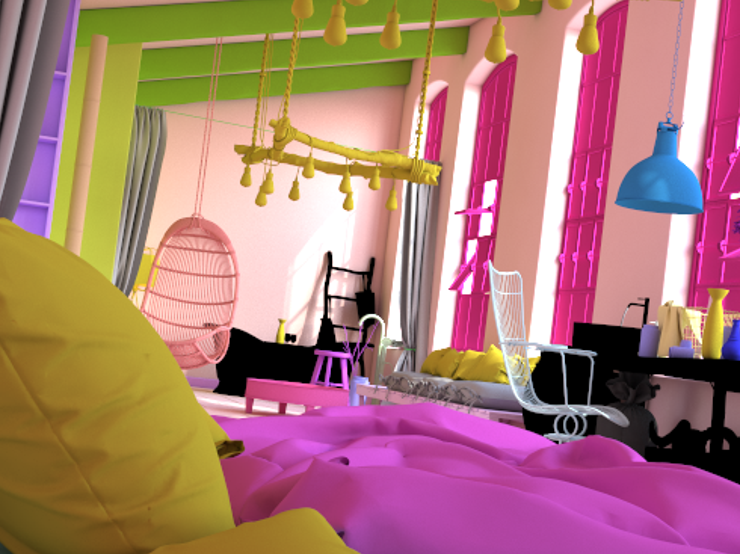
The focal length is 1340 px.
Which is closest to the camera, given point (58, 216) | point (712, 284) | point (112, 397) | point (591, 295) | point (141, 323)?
point (112, 397)

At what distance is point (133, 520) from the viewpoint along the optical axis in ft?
6.93

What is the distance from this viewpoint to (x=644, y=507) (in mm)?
2822

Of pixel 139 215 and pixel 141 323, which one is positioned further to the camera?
pixel 139 215

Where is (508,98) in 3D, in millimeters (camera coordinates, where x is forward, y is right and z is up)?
(13197, 1367, 1757)

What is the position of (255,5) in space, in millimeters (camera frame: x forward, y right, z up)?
(11331, -944, 2268)

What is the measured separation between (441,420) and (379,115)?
12.3 m

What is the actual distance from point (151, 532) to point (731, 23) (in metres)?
7.78

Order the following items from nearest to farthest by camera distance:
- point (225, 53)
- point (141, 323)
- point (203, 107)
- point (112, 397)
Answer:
point (112, 397) → point (141, 323) → point (225, 53) → point (203, 107)

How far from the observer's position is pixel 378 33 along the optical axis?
540 inches

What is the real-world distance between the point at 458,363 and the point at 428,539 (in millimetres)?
9316

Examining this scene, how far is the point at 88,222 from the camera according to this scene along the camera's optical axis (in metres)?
11.9

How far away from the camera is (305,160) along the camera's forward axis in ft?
38.9

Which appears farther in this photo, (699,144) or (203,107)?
(203,107)

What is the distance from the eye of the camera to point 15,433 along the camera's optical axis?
2.07 metres

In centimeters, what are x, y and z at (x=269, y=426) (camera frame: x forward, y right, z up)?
(337, -25, -37)

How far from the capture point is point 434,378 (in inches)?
445

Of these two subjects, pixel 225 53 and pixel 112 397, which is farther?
pixel 225 53

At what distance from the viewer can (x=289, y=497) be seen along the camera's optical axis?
2.42 meters

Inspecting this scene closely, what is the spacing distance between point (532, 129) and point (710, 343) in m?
5.00

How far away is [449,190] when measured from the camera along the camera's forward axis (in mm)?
13908

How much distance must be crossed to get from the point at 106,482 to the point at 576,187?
9.46 metres

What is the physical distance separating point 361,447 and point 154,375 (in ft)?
2.89
